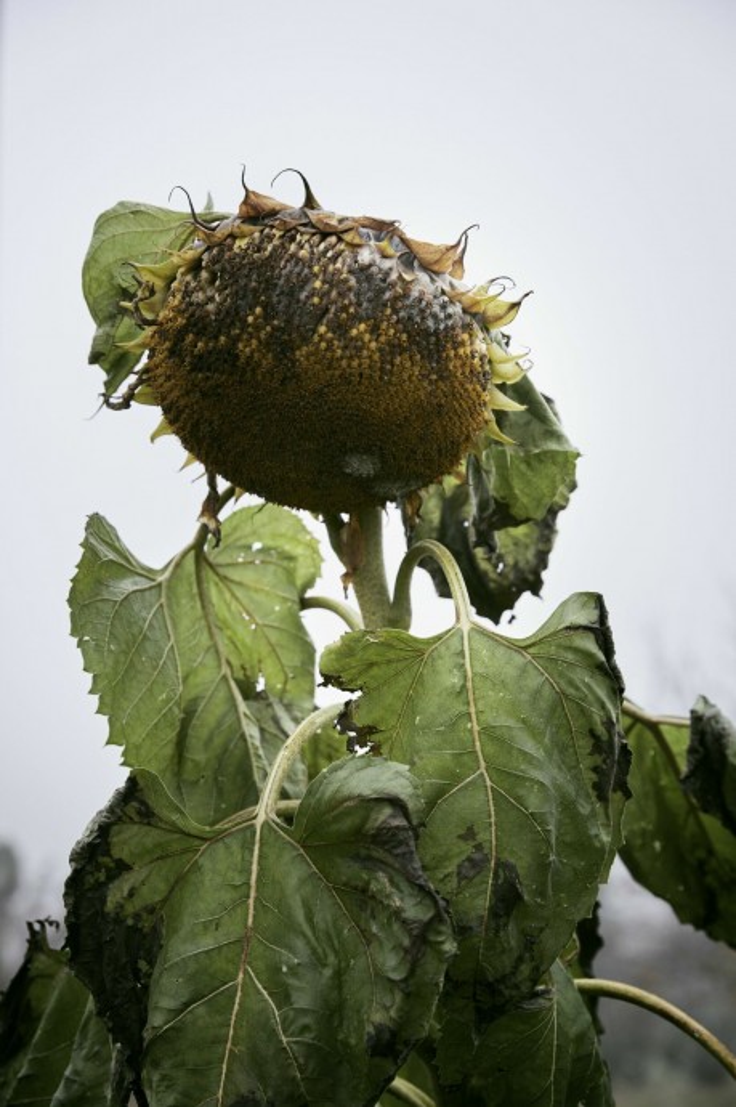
Judging from the image, the leaf with holes at pixel (501, 777) is about 18.6 cm long.
The physical width of the leaf stem at pixel (291, 756) comes out to 0.8 cm.
In reality, the sunflower stem at pixel (363, 562) is 2.1 cm wide.
The z-distance from the camera to the leaf stem at pixel (291, 756) is 91.6 cm.
Measured in 3D, the distance from the sunflower stem at pixel (363, 562) to the leaf with holes at pixel (501, 777) is 18.0 cm.
